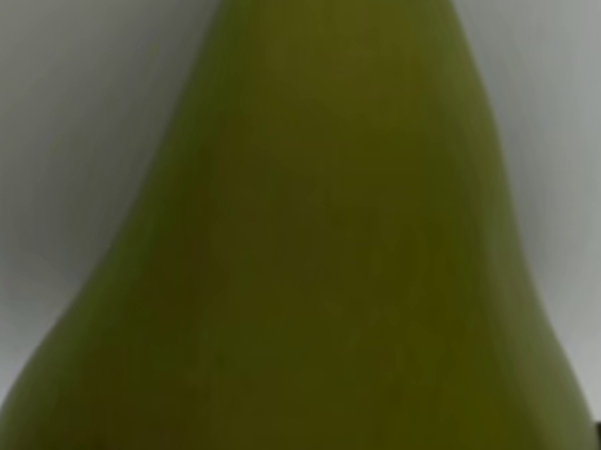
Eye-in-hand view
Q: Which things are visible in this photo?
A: A single pear is visible in front of a plain background, with a small dark patch at the right edge.
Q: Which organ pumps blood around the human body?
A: The heart
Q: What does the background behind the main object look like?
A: A plain, blurry grey background
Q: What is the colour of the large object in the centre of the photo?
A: The large object is dark olive green.
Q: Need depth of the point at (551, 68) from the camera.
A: 12.6 centimeters
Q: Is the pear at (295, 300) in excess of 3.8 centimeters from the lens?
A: yes
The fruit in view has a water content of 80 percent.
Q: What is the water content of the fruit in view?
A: The water content of the fruit is 80 percent.
